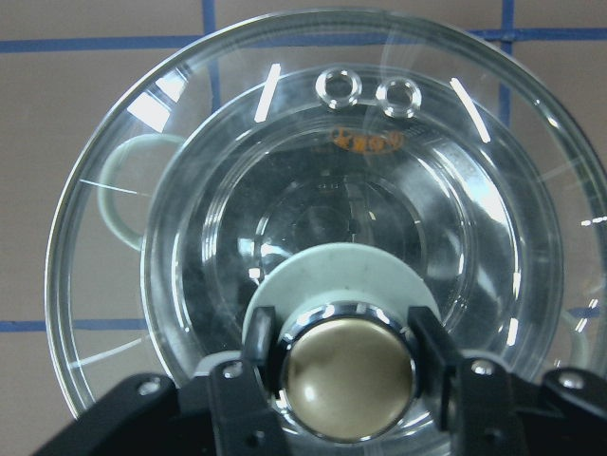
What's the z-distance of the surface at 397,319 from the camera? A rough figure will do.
Looks like 14 centimeters.

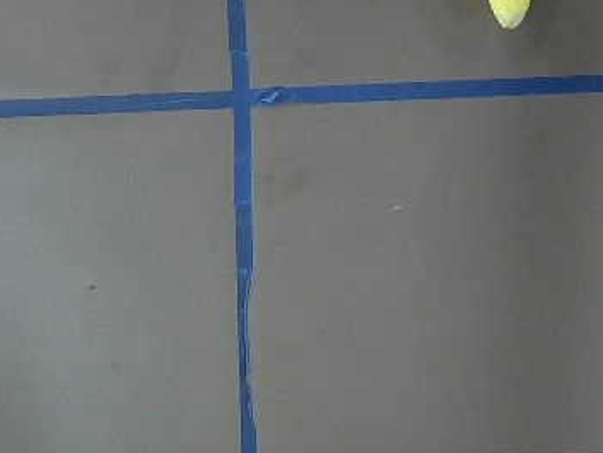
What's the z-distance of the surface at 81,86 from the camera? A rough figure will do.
Looks like 44 centimeters.

